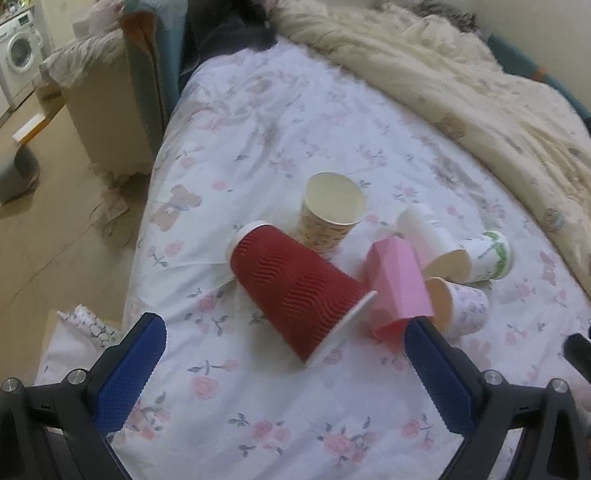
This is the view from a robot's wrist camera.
Q: Compared with the spot at pixel (286, 279), is the spot at pixel (196, 72) closer to the camera? Answer yes or no.
A: No.
Q: Is the spot at pixel (481, 363) nearer the camera than the spot at pixel (378, 212) is? Answer yes or no.
A: Yes.
Q: Depth to the spot at pixel (245, 460), please.
A: 17.7 cm.
Q: Find the depth of the spot at pixel (214, 217).
A: 30.7 cm.
